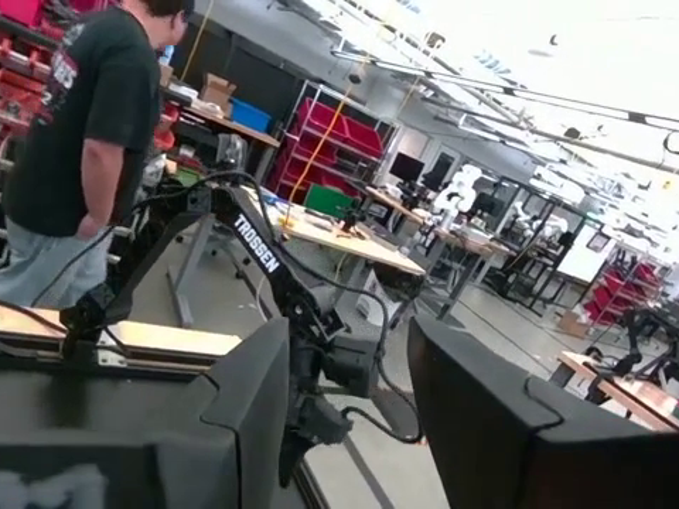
Q: In this picture, how far from the camera is the spot at pixel x=290, y=23 (centimetres)? A rough figure will do.
A: 498cm
Q: Along the viewing direction, how far away is the spot at pixel x=410, y=139 (centimetres)? A rough figure will do.
A: 549cm
Q: What distance is the spot at pixel x=260, y=338 from the camera at (centimetres)? A rough figure will do.
A: 9cm
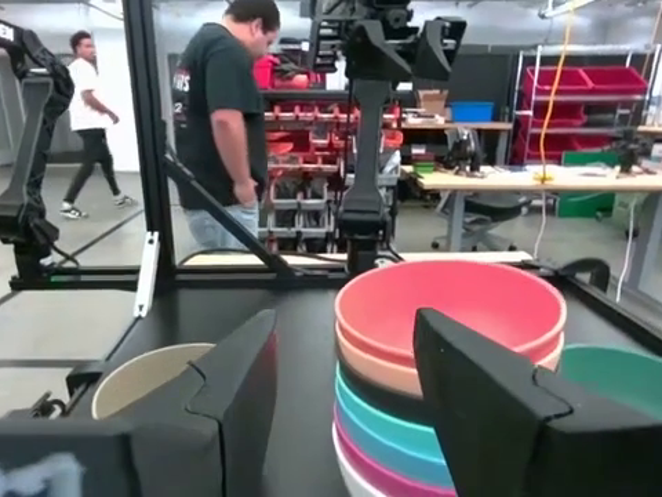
Q: In this picture, how far from the camera is the spot at pixel x=208, y=87 (centimetres)? A rough figure will do.
A: 132cm
Q: Along the viewing direction, how far away is the spot at pixel x=597, y=153 (centimetres)? A rough figure will do.
A: 425cm
Q: What distance is the spot at pixel x=221, y=53 from the camera at (centimetres)? A rough figure will do.
A: 133cm
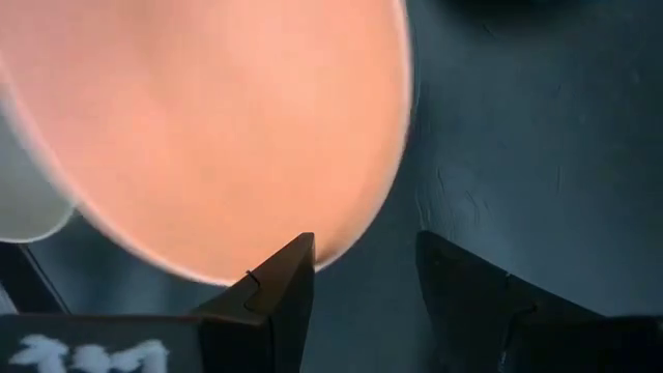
Q: In this picture, how far from the camera is the spot at pixel x=136, y=94 (centimetres)? A rough figure will do.
A: 16cm
Q: Along the viewing direction, how far away is the spot at pixel x=47, y=267 (centimetres)? A rough figure will do.
A: 36cm
Q: What distance is the spot at pixel x=53, y=303 from the camera at (centimetres)? A rough figure will do.
A: 38cm
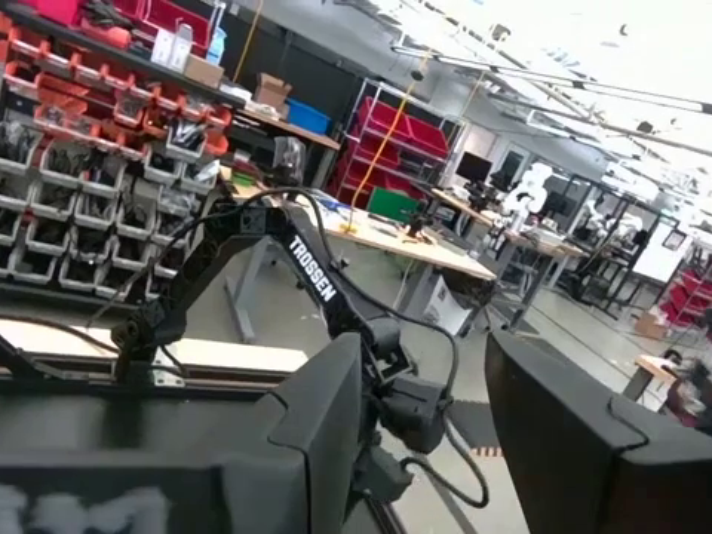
Q: In this picture, how far from the camera is the spot at pixel x=183, y=181 (centimetres)? A rough figure will do.
A: 216cm
Q: Along the viewing direction, how far away is the spot at pixel x=672, y=306 (centimetres)? A rough figure will do.
A: 502cm
Q: What distance is the spot at pixel x=585, y=184 from the camera at (centimetres)? A rough figure will do.
A: 517cm
